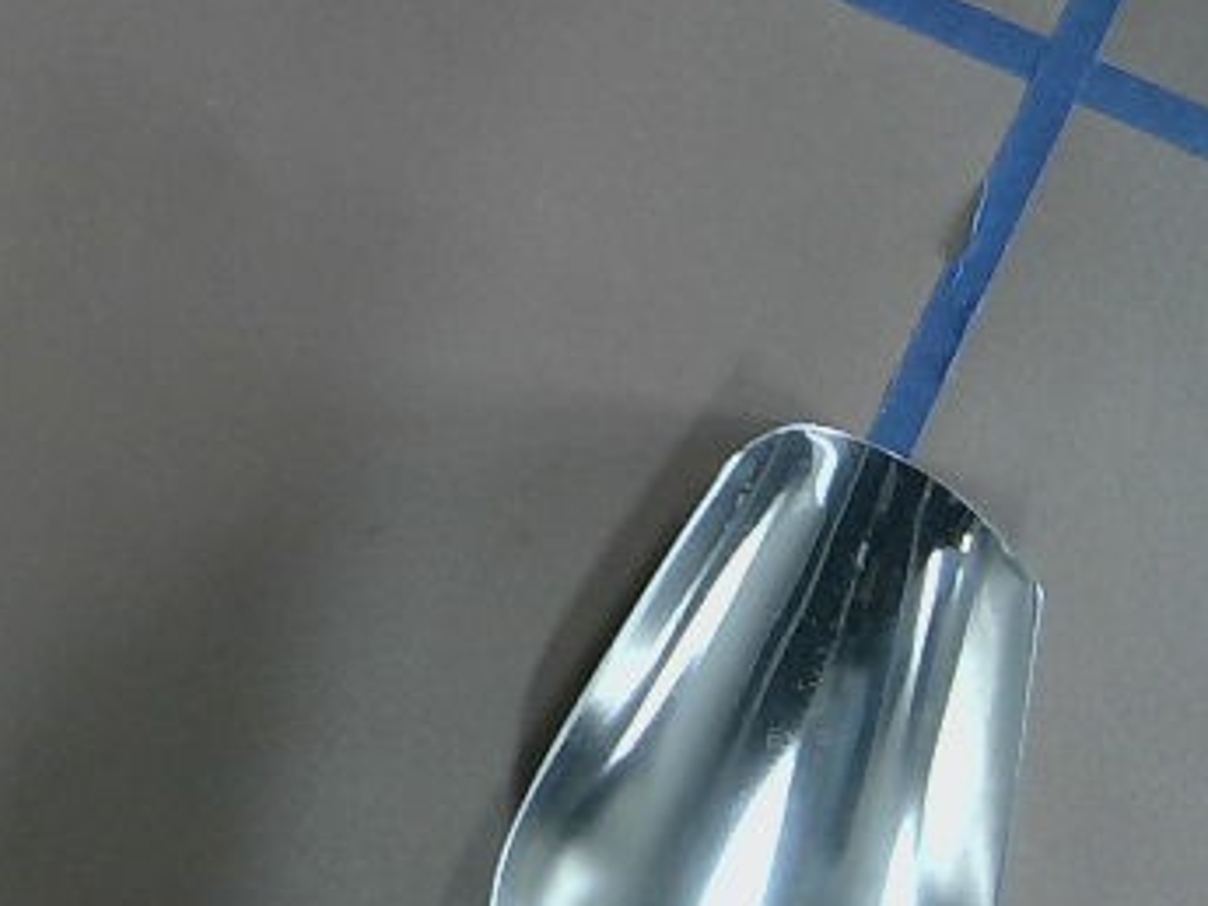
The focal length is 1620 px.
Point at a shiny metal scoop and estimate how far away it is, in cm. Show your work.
Pixel: (744, 893)
Edge pixels: (557, 736), (1010, 811)
Size in the image = √((1010 - 557)² + (811 - 736)²) = 459 px
Physical size ≈ 9.4 cm
Depth = focal length × physical size / size in the image = 1620 × 9.4 / 459 = 33.2 cm
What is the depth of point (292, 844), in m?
0.352
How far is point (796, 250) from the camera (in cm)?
34.6
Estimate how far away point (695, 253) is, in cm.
34.7
